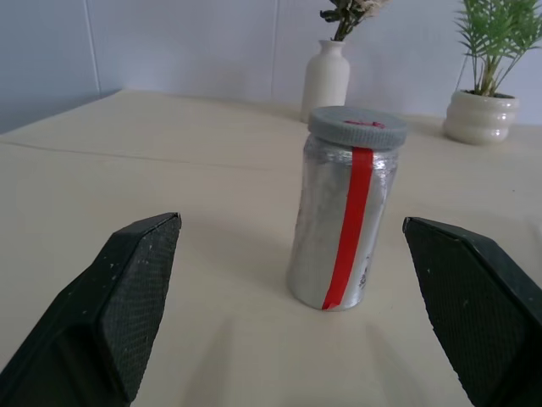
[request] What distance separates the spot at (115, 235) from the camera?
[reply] Around 0.08 meters.
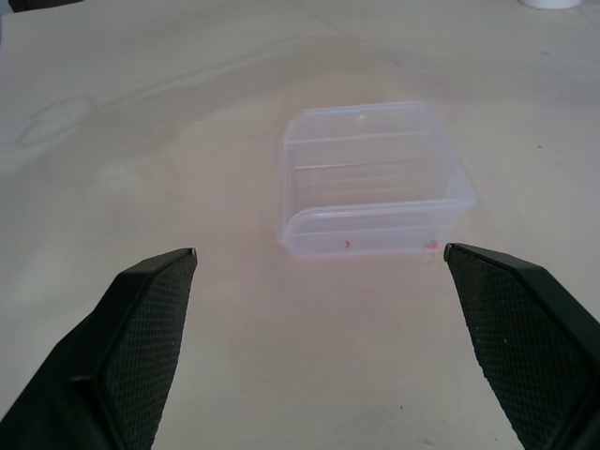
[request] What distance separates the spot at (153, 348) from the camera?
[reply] Around 0.07 meters.
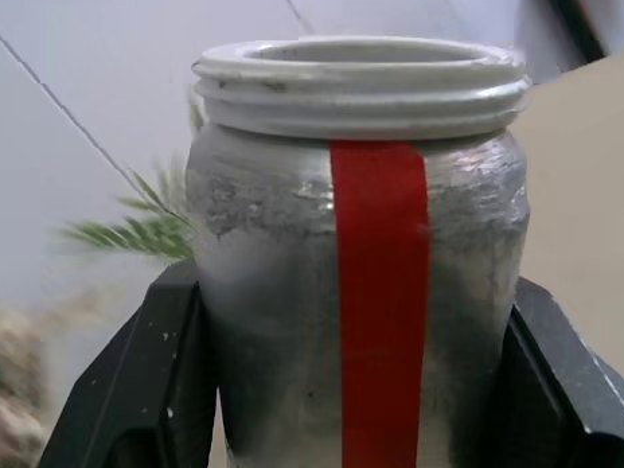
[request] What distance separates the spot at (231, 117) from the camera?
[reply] Around 0.06 meters.
